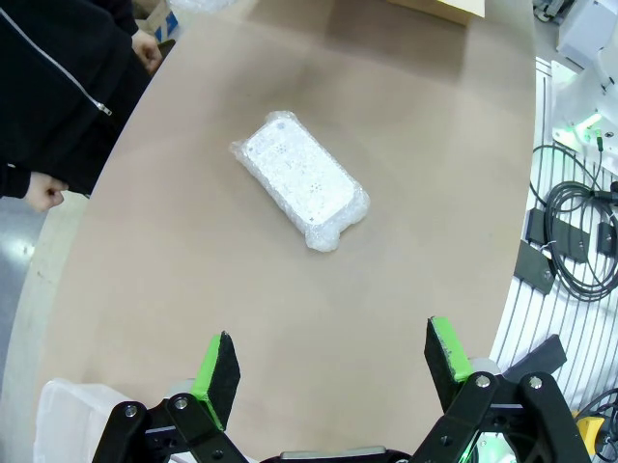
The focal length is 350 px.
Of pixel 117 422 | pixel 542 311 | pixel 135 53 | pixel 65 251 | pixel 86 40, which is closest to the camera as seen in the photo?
pixel 117 422

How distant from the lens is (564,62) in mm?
1418

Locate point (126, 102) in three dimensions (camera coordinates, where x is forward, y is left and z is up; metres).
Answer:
(0.583, 0.356, 0.259)

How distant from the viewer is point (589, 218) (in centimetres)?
54.1

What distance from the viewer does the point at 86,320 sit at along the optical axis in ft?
1.369

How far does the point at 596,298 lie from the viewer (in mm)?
497

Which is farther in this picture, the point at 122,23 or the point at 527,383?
the point at 122,23

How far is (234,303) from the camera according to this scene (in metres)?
0.413

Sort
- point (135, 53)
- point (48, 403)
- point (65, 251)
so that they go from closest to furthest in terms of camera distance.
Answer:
point (48, 403), point (135, 53), point (65, 251)

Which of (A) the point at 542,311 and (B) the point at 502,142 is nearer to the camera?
(B) the point at 502,142

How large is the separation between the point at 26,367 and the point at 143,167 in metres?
1.649

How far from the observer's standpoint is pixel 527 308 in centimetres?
52.4

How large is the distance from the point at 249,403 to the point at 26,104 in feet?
1.777

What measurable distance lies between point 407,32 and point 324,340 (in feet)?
1.569

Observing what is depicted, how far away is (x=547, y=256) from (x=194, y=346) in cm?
59.5

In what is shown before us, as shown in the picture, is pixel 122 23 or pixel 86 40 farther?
pixel 122 23

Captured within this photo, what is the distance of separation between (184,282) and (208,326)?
6.4cm

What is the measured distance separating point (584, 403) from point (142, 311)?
0.801 meters

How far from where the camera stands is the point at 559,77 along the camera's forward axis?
0.596 metres

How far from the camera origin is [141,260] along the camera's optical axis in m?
0.430

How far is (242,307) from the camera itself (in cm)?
41.2

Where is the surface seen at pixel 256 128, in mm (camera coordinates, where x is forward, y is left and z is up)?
(458, 71, 146)

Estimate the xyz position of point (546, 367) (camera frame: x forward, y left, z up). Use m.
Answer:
(0.482, -0.417, -0.231)
